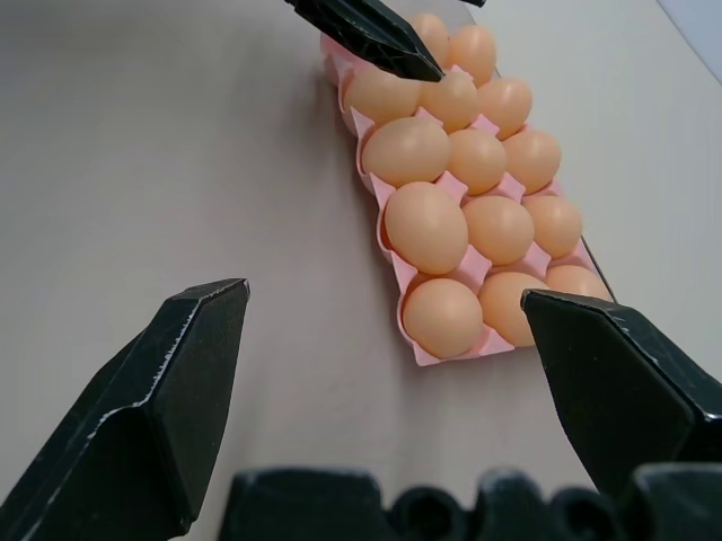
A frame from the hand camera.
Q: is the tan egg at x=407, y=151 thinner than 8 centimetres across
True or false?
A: True.
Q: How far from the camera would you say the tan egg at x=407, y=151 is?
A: The camera is 9.2 inches from the tan egg at x=407, y=151.
